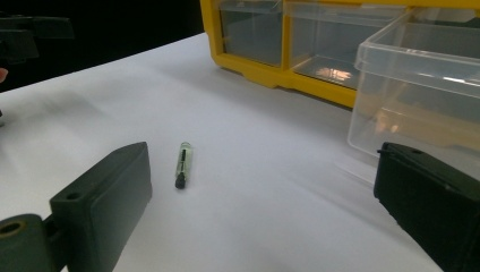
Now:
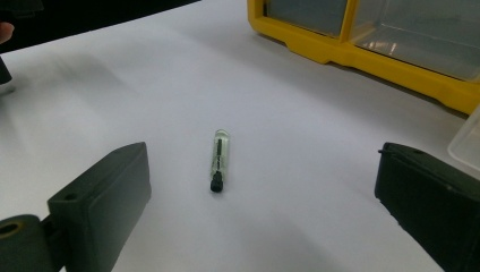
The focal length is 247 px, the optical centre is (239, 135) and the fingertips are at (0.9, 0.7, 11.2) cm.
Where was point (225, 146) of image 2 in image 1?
[188, 154]
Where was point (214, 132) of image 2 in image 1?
[179, 144]
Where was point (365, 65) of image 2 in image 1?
[303, 87]
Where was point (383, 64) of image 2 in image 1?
[316, 85]
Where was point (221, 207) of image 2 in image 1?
[184, 200]
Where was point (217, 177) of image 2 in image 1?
[181, 177]
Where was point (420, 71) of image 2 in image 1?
[343, 89]
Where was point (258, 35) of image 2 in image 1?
[220, 68]
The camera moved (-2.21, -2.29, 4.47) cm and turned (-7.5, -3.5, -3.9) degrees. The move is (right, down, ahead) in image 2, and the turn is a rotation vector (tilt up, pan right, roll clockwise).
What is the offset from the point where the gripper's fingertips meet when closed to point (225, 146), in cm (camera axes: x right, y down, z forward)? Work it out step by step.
Match in image 1: (188, 154)
Lens distortion: small
Corrected for the turn = (188, 154) rotated by (7.5, 3.5, 3.9) degrees = (204, 119)
Parallax in y = 119 − 146 = -27 px
Pixels from centre = 119 − 135 = -16 px
Depth = (focal length × move down − pixels from centre × move ahead) / parallax = (247 × (-2.29) − (-16) × 4.47) / (-27) = (-565.63 − (-71.52)) / (-27) = -494.11 / (-27) = 18.3 cm
Right of the camera = (x − centre x) × depth / focal length = (225 − 239) × 18.3 / 247 = -1.0 cm
Down from the camera = (y − centre y) × depth / focal length = (146 − 135) × 18.3 / 247 = 0.8 cm
From the fingertips = (right, down, depth) − fingertips = (-1.0, 0.8, 18.3) − (0.9, 0.7, 11.2) = (-1.9, 0.1, 7.1) cm
Between the fingers? no
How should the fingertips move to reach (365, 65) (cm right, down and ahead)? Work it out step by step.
Match in image 1: (303, 87)
Lens distortion: small
Corrected for the turn = (303, 87) rotated by (7.5, 3.5, 3.9) degrees = (326, 56)
Parallax in x = 326 − 365 = -39 px
Pixels from centre = 326 − 239 = 87 px
Depth = (focal length × move right − pixels from centre × move ahead) / parallax = (247 × (-2.21) − 87 × 4.47) / (-39) = (-545.87 − 388.89) / (-39) = -934.76 / (-39) = 24.0 cm
Right of the camera = (x − centre x) × depth / focal length = (365 − 239) × 24.0 / 247 = 12.2 cm
Down from the camera = (y − centre y) × depth / focal length = (65 − 135) × 24.0 / 247 = -6.8 cm
From the fingertips = (right, down, depth) − fingertips = (12.2, -6.8, 24.0) − (0.9, 0.7, 11.2) = (11.3, -7.5, 12.8) cm
Between the fingers? no
